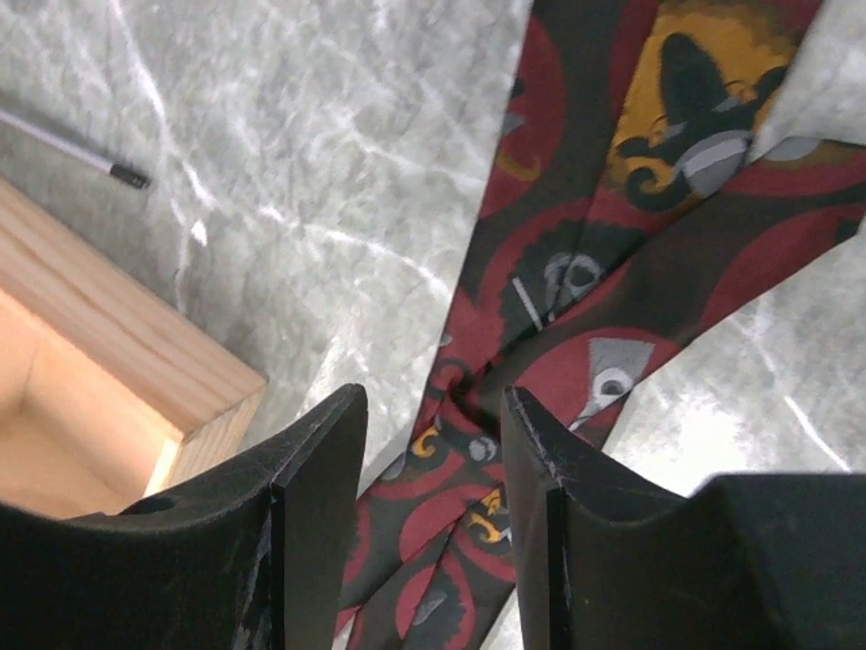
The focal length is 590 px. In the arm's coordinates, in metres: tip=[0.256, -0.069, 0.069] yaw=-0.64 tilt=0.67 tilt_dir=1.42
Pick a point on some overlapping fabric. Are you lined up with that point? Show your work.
Overlapping fabric: pixel (575, 285)
Spot straight below the gripper: (499, 331)
Gap right in the image ≈ 0.025 m
Gap up in the image ≈ 0.017 m
Image right, in the arm's axes = (cos(yaw), sin(yaw)) = (cos(-0.64), sin(-0.64)) = (0.802, -0.597)
Image up, in the arm's axes = (-sin(yaw), cos(yaw)) = (0.597, 0.802)
Move = gap right × image right + gap up × image up = 0.025 × (0.802, -0.597) + 0.017 × (0.597, 0.802) = (0.030, -0.001) m
New position = tip + move = (0.256, -0.069) + (0.030, -0.001) = (0.286, -0.070) m
Length of the move = √(0.030² + (-0.001)²) = 0.030 m
Lined up (within 0.02 m)? 0.030 ≥ 0.02, so no
